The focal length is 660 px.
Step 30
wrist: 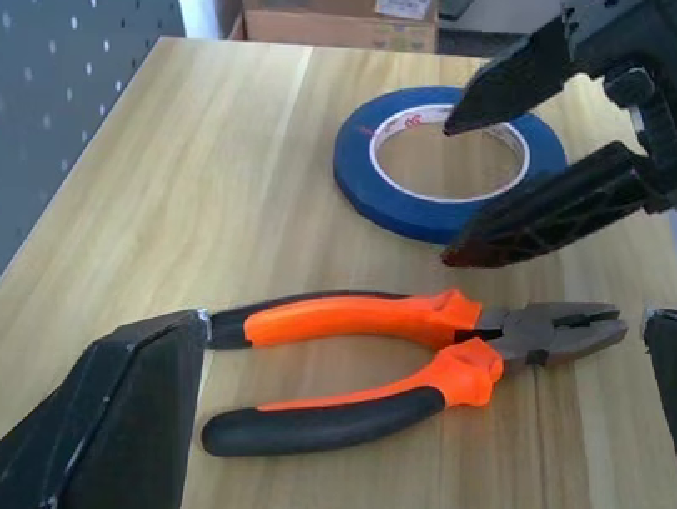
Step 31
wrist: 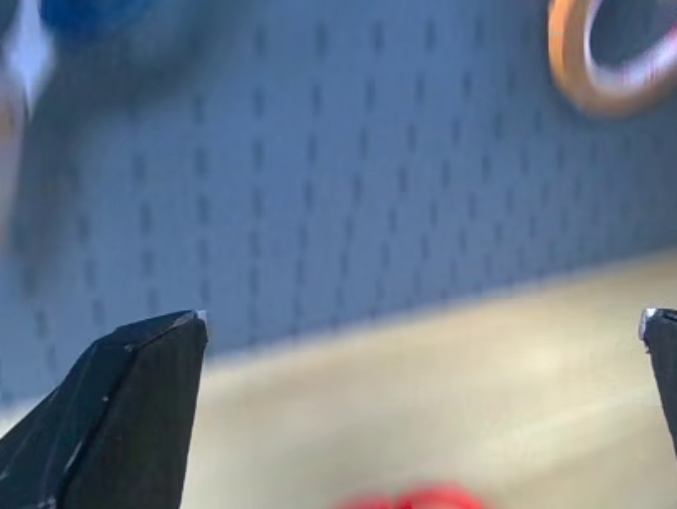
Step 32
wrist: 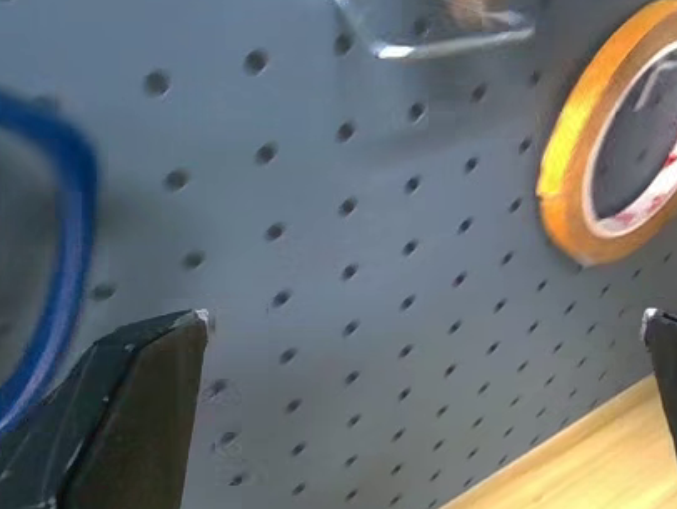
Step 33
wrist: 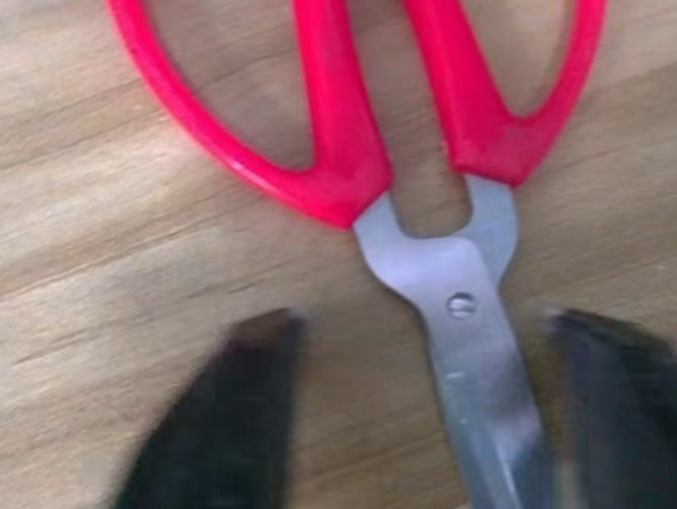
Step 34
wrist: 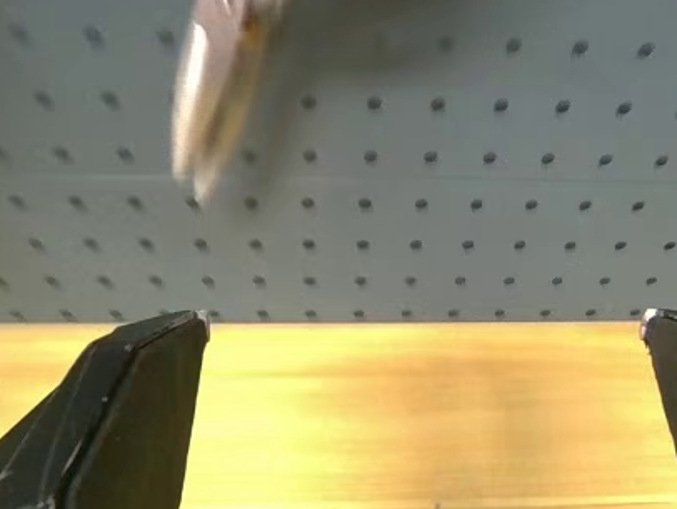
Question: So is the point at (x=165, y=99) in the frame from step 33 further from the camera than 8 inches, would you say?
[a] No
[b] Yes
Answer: a

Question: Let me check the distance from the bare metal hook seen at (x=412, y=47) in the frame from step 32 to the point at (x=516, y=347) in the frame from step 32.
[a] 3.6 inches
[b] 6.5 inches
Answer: b

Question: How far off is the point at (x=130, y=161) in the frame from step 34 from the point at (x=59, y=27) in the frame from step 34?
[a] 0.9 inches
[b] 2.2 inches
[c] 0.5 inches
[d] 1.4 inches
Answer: b

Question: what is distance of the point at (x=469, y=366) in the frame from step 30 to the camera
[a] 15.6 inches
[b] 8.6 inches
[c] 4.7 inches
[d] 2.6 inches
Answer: b

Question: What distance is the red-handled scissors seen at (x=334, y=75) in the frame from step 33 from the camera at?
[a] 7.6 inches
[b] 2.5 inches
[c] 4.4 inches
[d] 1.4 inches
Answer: c

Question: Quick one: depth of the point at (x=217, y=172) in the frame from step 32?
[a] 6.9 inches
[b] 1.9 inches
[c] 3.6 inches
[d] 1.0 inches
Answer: a

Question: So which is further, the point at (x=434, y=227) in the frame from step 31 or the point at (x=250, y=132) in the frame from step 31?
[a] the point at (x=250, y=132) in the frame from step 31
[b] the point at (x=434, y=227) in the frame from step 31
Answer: b

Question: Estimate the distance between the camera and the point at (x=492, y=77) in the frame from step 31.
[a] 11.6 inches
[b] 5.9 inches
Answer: a

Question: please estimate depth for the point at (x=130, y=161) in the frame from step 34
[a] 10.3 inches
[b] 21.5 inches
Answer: a

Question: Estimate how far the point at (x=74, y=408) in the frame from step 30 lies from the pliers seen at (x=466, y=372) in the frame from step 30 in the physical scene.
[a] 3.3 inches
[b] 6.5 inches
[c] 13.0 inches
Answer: b

